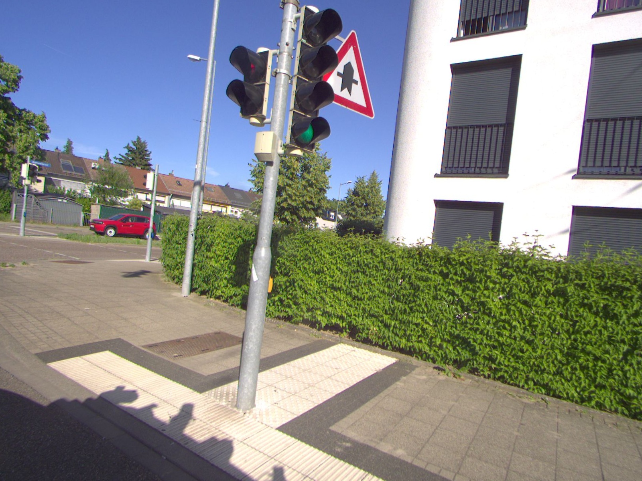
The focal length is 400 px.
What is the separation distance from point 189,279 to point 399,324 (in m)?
4.22

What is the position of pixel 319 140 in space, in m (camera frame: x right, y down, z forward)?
(-0.01, -0.78, 3.24)

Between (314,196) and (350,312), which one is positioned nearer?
(350,312)

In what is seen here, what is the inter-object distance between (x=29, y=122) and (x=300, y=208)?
2151cm

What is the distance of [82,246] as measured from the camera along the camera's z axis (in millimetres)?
17567

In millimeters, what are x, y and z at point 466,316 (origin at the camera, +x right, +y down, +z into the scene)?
(1918, 966, 5146)

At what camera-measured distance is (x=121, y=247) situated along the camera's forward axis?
793 inches

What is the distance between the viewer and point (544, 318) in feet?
13.9

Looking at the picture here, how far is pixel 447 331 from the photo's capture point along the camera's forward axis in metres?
5.01

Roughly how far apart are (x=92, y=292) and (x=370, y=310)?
485cm

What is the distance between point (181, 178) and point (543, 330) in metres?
65.6

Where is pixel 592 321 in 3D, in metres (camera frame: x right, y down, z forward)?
(2.83, 0.81, 4.02)

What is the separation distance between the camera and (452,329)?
16.3 ft

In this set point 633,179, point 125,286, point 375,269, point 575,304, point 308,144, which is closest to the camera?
point 308,144

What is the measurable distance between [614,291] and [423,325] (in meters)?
2.11

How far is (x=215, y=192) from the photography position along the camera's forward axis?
217 feet

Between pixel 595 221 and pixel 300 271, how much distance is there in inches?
213

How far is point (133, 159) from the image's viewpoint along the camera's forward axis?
75.3m

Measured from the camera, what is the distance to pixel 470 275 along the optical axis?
477 cm

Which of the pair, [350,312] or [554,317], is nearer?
[554,317]

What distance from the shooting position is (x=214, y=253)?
7.57 metres

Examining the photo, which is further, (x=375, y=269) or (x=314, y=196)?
(x=314, y=196)

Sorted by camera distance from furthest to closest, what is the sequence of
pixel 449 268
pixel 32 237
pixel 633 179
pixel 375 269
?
pixel 32 237
pixel 633 179
pixel 375 269
pixel 449 268
